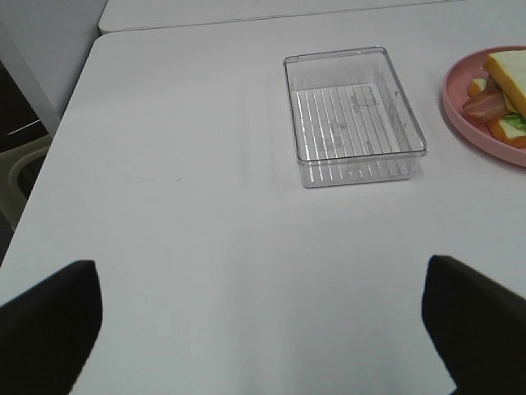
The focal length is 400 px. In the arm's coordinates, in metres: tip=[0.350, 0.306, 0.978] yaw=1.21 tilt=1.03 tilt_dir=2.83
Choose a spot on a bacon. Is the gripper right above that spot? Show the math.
Bacon: at (486, 106)
Going straight down, the gripper lands: below the image
Offset right in the image ~ 0.244 m
Offset up in the image ~ 0.302 m
Image right, in the arm's axes = (cos(yaw), sin(yaw)) = (cos(1.21), sin(1.21)) = (0.353, 0.936)
Image up, in the arm's axes = (-sin(yaw), cos(yaw)) = (-0.936, 0.353)
Move = offset right * image right + offset up * image up = 0.244 * (0.353, 0.936) + 0.302 * (-0.936, 0.353) = (-0.197, 0.335) m
New position = tip + move = (0.350, 0.306) + (-0.197, 0.335) = (0.153, 0.641) m
Distance to move = sqrt((-0.197)**2 + 0.335**2) = 0.389 m
Lined up (within 0.02 m)? 0.389 >= 0.02, so no
